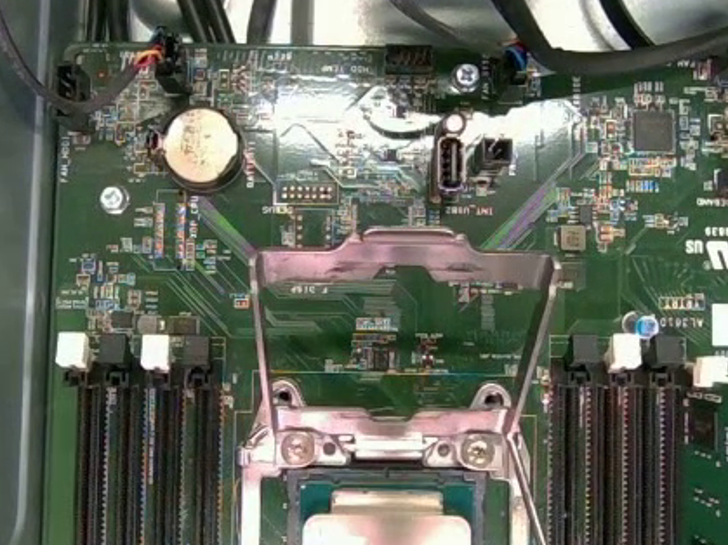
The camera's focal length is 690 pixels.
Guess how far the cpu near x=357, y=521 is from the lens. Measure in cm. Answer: 17.1
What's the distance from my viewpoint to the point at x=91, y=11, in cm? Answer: 20.2
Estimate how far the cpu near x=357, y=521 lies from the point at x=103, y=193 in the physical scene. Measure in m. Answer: 0.109
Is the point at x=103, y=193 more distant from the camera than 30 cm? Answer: no
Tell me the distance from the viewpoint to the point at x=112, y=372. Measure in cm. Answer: 16.7
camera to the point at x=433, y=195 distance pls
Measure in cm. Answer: 18.5
